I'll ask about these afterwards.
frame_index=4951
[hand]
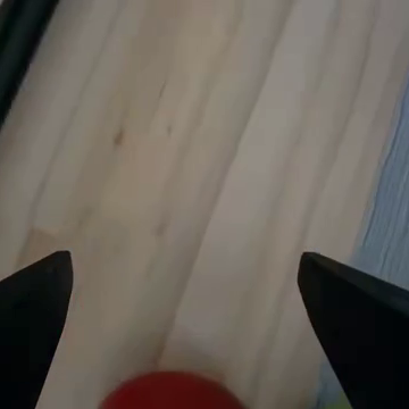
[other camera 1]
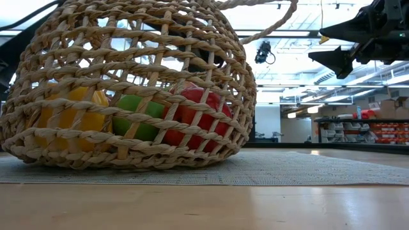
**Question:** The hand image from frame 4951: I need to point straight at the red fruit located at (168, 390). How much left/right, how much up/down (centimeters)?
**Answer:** 0.6 to the left, 7.0 down

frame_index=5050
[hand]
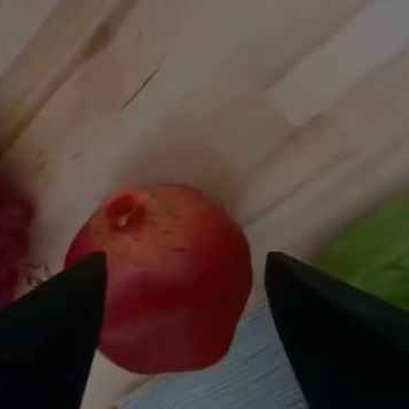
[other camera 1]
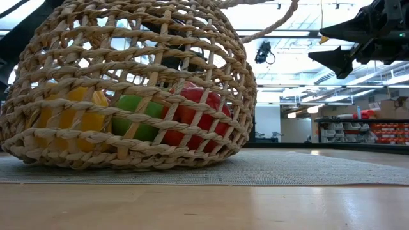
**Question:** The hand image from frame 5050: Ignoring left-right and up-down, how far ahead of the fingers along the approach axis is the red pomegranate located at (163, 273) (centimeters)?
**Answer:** 0.7

